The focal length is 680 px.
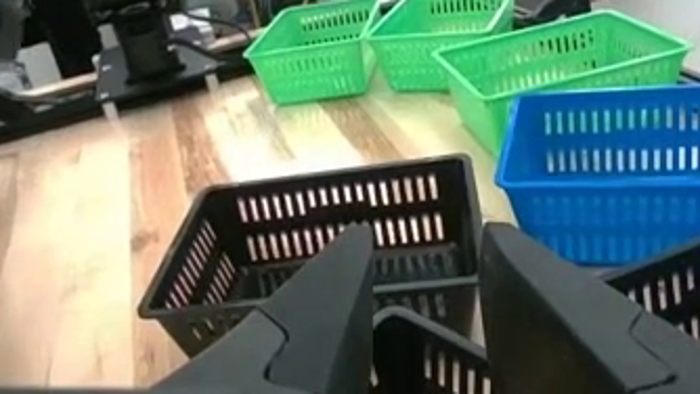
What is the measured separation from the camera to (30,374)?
383mm

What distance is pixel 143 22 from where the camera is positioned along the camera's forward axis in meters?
0.722

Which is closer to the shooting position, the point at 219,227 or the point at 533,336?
the point at 533,336

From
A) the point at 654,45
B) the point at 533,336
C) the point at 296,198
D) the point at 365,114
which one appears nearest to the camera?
the point at 533,336

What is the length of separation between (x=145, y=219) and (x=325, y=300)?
48.0cm

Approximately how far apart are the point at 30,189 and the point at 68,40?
0.782m

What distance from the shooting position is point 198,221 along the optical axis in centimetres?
37.8

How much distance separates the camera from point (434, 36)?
0.590 metres

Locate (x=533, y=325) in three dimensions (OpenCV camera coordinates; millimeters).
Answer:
(22, 15, 81)

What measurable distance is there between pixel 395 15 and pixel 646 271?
43.9cm

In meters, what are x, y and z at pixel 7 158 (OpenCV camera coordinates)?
(-0.348, -0.040, 0.693)

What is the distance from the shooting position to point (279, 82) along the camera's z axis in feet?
2.185

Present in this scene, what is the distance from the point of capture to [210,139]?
0.638 meters

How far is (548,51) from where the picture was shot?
0.554m

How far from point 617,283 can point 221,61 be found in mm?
606

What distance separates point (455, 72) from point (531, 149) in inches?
4.92

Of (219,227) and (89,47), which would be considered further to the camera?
(89,47)

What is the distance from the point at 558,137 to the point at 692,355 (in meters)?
0.378

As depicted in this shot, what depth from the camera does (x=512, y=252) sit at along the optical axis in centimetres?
9.2

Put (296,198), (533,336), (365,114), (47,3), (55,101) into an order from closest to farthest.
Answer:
(533,336) < (296,198) < (365,114) < (55,101) < (47,3)

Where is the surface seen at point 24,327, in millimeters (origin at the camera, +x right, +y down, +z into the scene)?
(-201, 80, 428)

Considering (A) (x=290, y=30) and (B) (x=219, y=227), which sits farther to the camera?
(A) (x=290, y=30)

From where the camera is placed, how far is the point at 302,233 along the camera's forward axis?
401 millimetres
